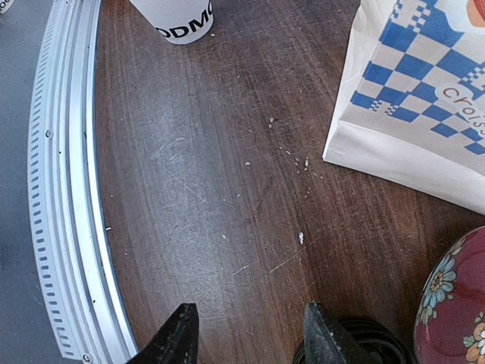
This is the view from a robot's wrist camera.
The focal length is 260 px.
In the left-right direction, the cup at <183, 22> is displaced from the claw by 63 mm left.
Pointing the fingers straight at the paper bag at <408, 125> calls for a shift of 80 mm right and 68 mm up.
Measured from the fingertips in the gripper frame, the red floral bowl at <450, 320> lies 189 mm right, 97 mm down and 34 mm forward.
The fingertips would draw level with the cup at <183, 22> after a forward move of 191 mm.
In tool coordinates, the vertical delta from the gripper's pointing axis to the cup at <183, 22> is 142 mm up.
